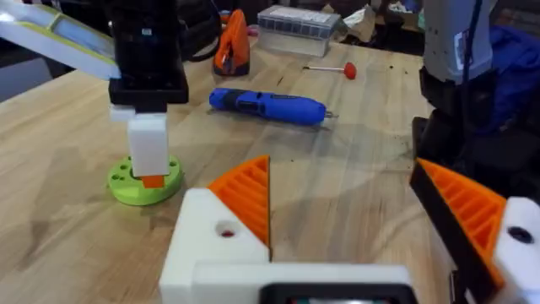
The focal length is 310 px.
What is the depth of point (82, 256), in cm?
31.1
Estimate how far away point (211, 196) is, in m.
0.15
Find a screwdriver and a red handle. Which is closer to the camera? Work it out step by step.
Screwdriver: at (266, 106), depth ≈ 52.1 cm
Red handle: at (350, 71), depth ≈ 71.0 cm
Depths: 52.1 < 71.0
Closer: screwdriver
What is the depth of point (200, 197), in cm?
14.7
